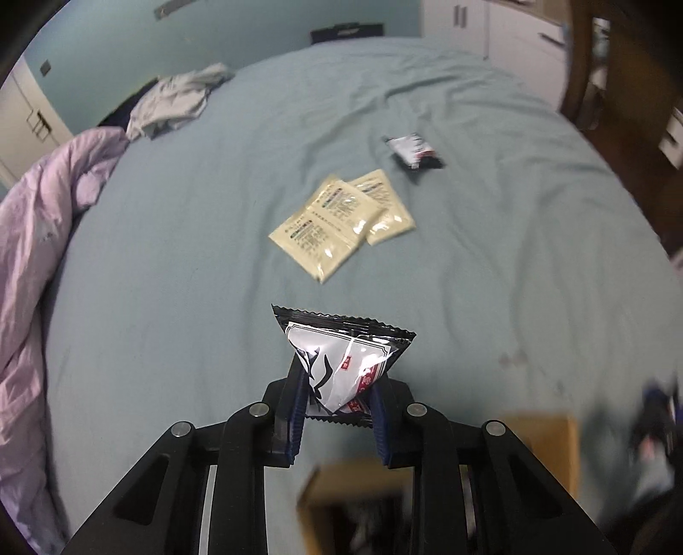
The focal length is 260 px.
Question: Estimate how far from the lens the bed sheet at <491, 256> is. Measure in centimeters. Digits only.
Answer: 21.9

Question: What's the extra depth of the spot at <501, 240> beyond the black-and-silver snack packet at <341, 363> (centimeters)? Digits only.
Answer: 12.4

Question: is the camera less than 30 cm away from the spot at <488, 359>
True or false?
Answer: true

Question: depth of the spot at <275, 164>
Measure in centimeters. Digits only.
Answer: 30.0

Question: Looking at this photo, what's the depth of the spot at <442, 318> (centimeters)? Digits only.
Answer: 20.6

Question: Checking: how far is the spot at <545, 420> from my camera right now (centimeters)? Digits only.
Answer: 15.8

